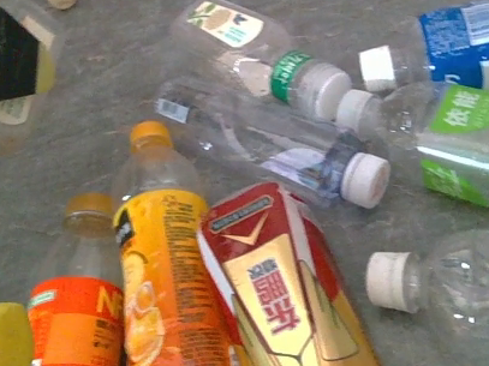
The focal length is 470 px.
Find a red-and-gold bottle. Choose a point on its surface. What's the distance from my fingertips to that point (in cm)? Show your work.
Where the fingertips would meet: at (265, 324), depth ≈ 9.3 cm
Red-and-gold bottle: at (296, 334), depth ≈ 21.5 cm
Ahead = object depth − fingertip depth = 21.5 − 9.3 = 12.2 cm
Right of the fingertips ≈ 1.5 cm
Down from the fingertips ≈ 5.0 cm
Straight-line distance = √(ahead² + right² + down²) = √(12.2² + 1.5² + 5.0²) = 13.3 cm
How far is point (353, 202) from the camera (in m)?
0.287
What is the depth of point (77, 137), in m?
0.442
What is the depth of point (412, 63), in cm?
31.0
